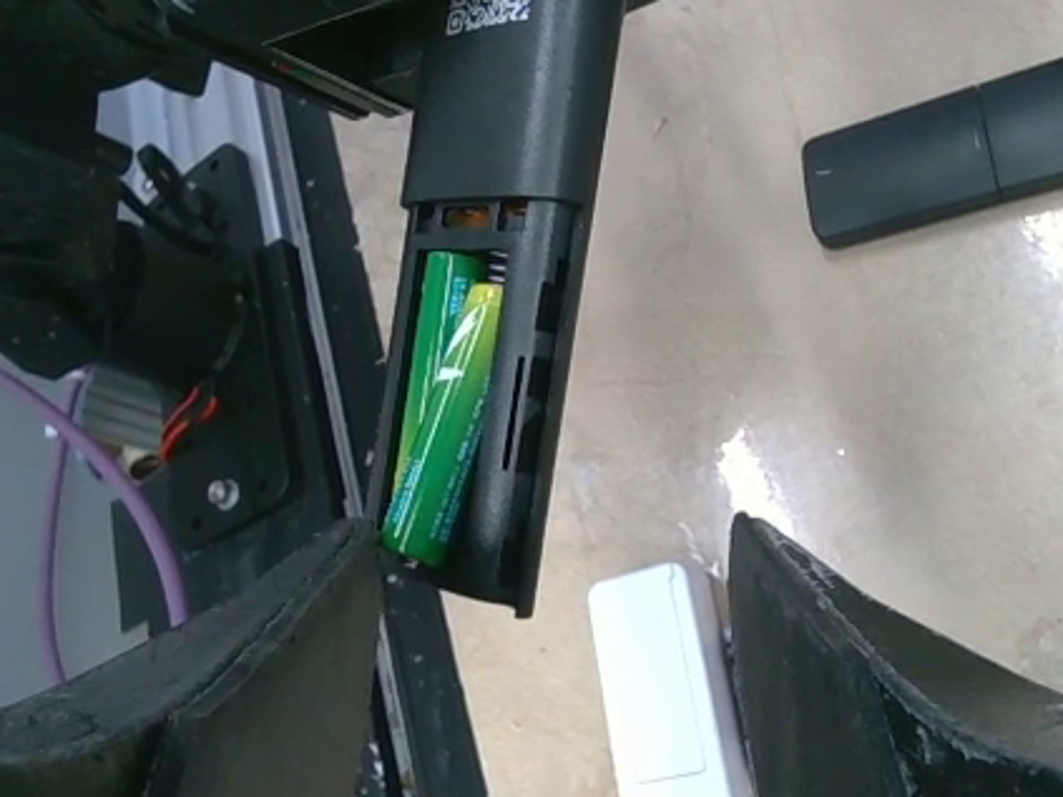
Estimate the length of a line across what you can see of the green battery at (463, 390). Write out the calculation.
Physical size ≈ 4.3 cm
Edges: (409, 556), (499, 284)
Size in pixels = √((499 − 409)² + (556 − 284)²) = 287 px
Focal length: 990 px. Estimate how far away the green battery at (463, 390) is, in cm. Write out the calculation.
Depth = focal length × physical size ÷ size in pixels = 990 × 4.3 ÷ 287 = 14.8 cm
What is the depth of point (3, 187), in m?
0.285
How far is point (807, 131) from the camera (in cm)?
33.8
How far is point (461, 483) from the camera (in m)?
0.148
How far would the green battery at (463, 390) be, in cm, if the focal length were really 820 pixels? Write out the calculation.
Depth = focal length × physical size ÷ size in pixels = 820 × 4.3 ÷ 287 = 12.3 cm
